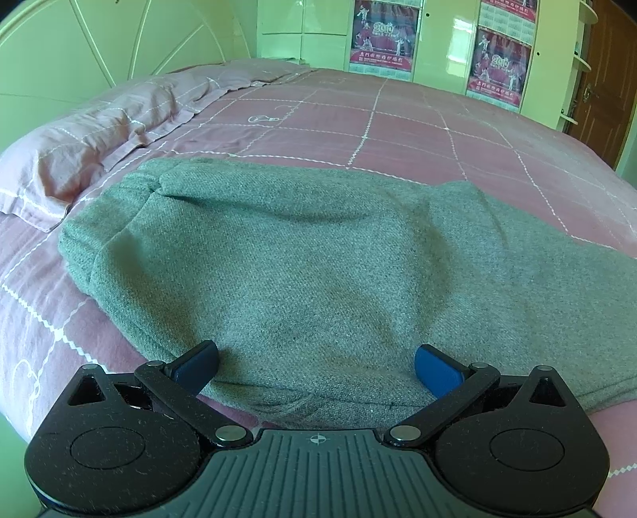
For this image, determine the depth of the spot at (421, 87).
38.9 in.

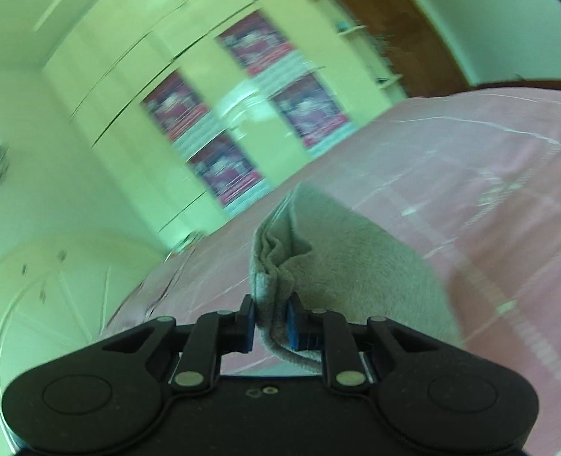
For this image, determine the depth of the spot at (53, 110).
59.3 in.

